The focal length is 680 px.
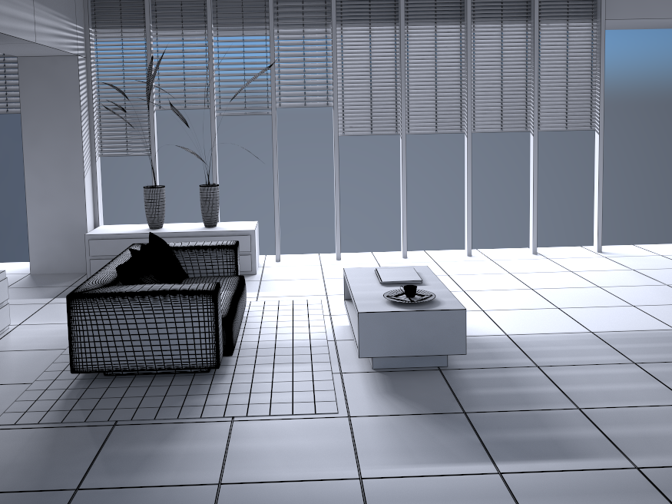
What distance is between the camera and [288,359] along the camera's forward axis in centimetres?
445

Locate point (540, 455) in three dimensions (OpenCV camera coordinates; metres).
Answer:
(0.93, 0.91, 3.22)

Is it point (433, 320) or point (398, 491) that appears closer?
point (398, 491)

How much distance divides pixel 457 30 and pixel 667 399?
15.2 ft

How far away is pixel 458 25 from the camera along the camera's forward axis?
23.4 ft

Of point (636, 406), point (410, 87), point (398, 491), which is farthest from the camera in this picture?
point (410, 87)

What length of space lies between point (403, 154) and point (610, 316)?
9.26ft

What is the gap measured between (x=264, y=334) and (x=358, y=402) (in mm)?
1332

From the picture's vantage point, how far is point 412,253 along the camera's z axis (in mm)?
7703

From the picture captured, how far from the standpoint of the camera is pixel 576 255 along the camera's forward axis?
7.44 meters

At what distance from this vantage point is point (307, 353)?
4.56 metres

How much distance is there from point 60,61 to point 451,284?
14.5 feet

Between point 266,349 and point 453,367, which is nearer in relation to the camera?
point 453,367

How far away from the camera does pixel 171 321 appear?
4033 mm

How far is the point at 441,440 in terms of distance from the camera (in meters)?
3.37

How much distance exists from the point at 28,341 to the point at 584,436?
3705 millimetres

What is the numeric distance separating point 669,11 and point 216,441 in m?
6.91

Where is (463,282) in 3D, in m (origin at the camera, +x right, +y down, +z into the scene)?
(1.18, 0.27, 6.36)

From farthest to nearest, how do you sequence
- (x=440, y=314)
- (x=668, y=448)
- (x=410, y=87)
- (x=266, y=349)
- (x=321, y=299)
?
1. (x=410, y=87)
2. (x=321, y=299)
3. (x=266, y=349)
4. (x=440, y=314)
5. (x=668, y=448)

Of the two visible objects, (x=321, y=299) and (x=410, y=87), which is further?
(x=410, y=87)

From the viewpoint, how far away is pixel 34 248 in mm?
6916

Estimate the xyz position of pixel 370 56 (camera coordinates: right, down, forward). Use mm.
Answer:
(374, -2096, 7110)

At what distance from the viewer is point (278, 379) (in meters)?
4.13
